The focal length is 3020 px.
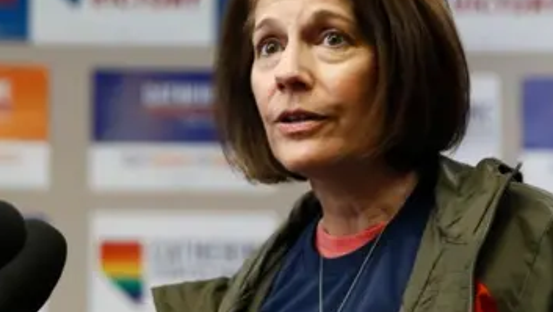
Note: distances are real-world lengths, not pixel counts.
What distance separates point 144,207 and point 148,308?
0.91 ft

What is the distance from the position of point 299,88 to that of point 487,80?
4683 millimetres

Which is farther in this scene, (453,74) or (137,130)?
(137,130)

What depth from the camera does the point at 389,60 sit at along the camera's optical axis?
12.6 feet

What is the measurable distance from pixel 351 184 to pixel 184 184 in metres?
4.41

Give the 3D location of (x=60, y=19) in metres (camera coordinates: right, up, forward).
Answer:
(-0.60, 0.38, 8.45)

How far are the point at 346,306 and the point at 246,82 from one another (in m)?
0.64

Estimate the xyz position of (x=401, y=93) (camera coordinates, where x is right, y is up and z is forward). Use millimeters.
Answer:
(158, 79, 3812)

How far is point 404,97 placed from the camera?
3786 millimetres

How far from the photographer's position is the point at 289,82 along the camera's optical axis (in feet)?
12.6

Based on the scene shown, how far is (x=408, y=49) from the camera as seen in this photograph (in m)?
3.77

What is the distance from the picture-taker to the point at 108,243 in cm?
825

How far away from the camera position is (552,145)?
846cm

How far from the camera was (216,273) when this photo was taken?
27.0 ft

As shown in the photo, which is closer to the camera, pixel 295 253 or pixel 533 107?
pixel 295 253

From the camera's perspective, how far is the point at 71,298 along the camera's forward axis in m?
8.20

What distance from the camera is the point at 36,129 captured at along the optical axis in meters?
8.33

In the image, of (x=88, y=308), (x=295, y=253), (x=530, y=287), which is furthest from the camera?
(x=88, y=308)

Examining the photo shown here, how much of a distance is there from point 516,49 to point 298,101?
4.74 meters

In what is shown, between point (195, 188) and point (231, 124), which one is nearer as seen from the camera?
point (231, 124)

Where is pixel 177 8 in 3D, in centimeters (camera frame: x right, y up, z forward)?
(-28, 41, 848)

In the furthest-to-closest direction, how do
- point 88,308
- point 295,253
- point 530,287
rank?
point 88,308 → point 295,253 → point 530,287

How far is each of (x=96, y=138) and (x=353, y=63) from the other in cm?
454
